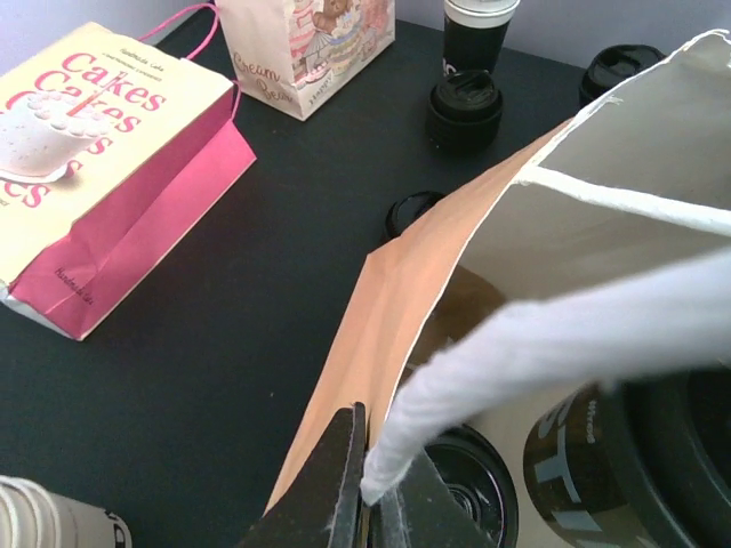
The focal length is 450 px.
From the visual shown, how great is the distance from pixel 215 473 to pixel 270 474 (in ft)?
0.148

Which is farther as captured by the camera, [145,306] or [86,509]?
[145,306]

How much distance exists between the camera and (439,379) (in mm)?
74

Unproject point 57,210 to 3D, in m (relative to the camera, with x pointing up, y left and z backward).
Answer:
(0.055, 0.253, -0.363)

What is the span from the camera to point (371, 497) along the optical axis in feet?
0.217

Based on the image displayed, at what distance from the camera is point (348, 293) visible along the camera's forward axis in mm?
444

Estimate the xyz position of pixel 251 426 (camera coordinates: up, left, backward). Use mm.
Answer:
(-127, 98, -380)

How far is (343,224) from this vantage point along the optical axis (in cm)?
48.6

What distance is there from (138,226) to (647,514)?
1.436ft

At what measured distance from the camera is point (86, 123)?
0.415 metres

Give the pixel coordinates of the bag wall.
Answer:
(388, 308)

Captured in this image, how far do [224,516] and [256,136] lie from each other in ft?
1.376

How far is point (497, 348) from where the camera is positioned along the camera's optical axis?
69 mm

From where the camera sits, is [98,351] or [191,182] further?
[191,182]

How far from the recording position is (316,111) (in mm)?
577

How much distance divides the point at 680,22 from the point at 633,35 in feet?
0.169

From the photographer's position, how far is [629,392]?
13.5 cm
